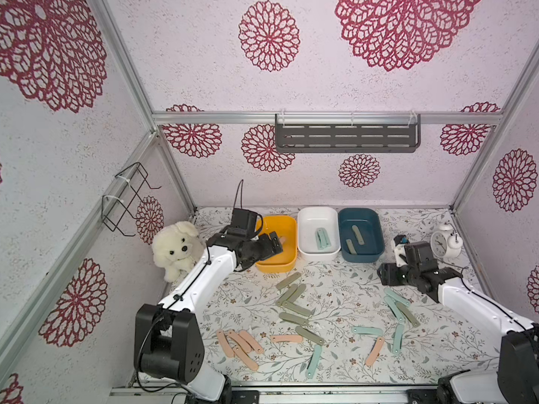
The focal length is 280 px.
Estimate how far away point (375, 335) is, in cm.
88.8
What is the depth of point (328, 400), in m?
0.775
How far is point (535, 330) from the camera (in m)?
0.458
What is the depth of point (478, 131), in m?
1.008
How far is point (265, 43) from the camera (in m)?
0.791
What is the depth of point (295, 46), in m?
0.798
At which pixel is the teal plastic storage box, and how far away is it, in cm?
(369, 222), 115.6 cm
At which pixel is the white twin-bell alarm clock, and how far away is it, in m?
(445, 243), 0.985 m
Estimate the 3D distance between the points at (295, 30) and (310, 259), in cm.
72.2
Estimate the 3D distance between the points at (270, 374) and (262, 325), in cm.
15.1
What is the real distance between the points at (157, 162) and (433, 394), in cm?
118.7
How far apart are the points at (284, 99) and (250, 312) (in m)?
0.715
